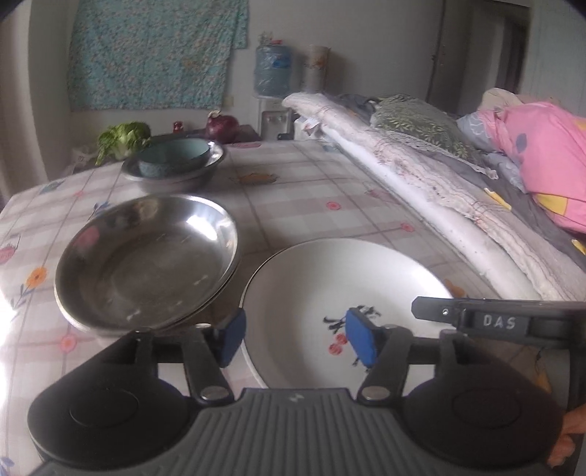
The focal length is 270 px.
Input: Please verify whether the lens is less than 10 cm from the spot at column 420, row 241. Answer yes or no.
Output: No
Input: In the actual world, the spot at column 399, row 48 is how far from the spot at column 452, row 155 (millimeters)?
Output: It's about 2140 mm.
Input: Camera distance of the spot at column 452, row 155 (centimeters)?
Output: It's 50.8 cm away.
